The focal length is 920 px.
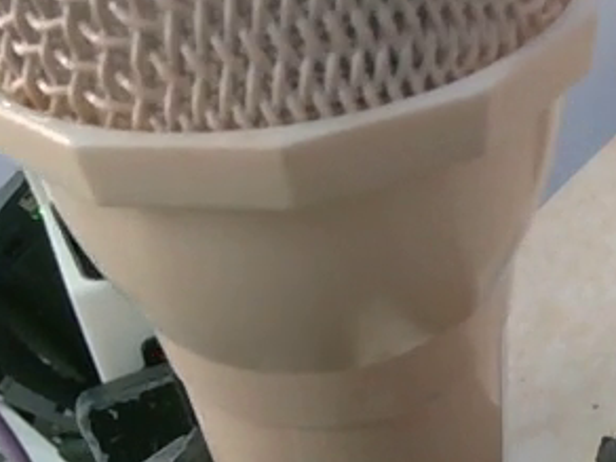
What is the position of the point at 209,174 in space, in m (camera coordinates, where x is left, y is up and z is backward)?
(0.007, 0.004, -0.069)

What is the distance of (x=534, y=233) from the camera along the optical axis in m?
0.717

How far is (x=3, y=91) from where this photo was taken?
76mm

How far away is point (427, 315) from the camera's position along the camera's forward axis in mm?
82

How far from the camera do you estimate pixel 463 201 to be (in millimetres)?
74

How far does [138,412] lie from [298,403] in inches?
4.50

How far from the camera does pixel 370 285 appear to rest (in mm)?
77

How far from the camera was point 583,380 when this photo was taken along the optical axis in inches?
21.59

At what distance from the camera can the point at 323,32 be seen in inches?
2.58

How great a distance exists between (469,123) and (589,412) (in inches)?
19.45

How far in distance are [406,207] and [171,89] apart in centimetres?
1.9

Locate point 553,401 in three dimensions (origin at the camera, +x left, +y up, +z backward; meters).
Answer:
(-0.156, -0.108, -0.558)

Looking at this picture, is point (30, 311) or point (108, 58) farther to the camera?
point (30, 311)

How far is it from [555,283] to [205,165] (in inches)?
24.01

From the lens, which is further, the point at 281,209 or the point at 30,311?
the point at 30,311

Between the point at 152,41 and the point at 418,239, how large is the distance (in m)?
0.025

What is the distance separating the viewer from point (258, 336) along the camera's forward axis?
81 mm

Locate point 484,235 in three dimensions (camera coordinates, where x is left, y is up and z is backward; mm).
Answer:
(-15, 0, -78)

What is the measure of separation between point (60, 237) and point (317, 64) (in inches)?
8.19

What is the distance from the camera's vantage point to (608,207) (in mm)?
652
